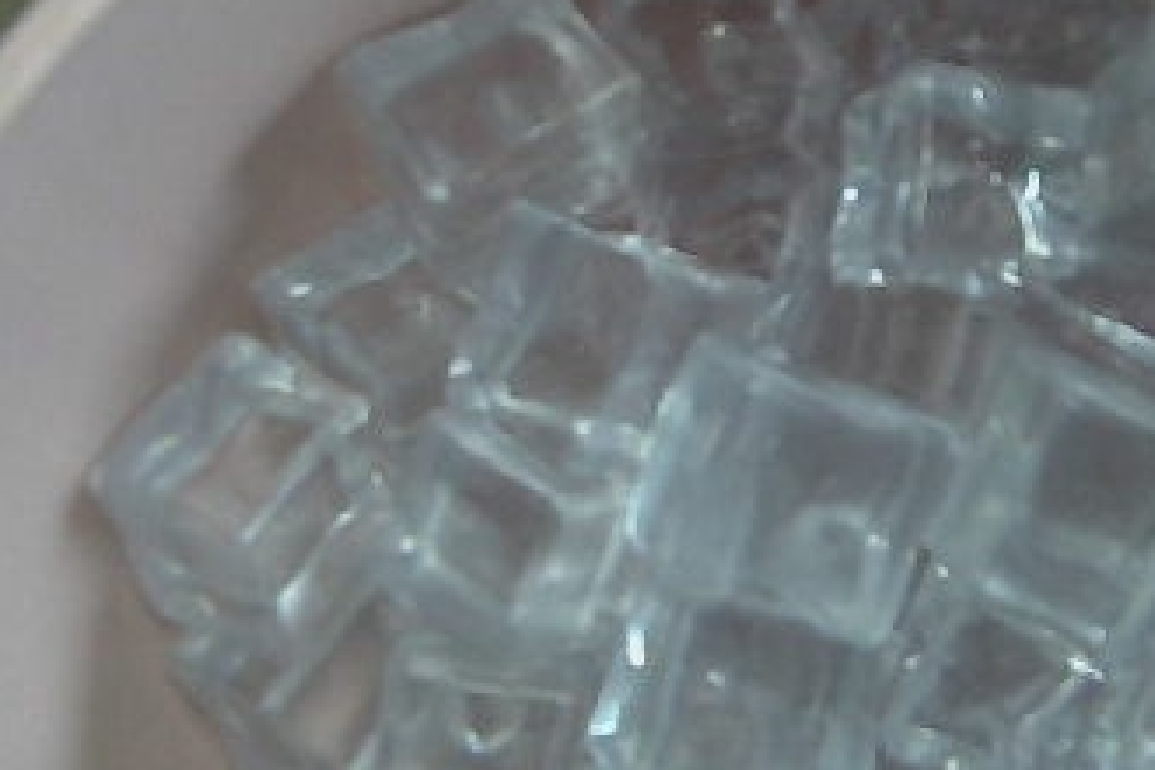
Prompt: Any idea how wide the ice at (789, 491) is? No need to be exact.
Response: approx. 3 centimeters

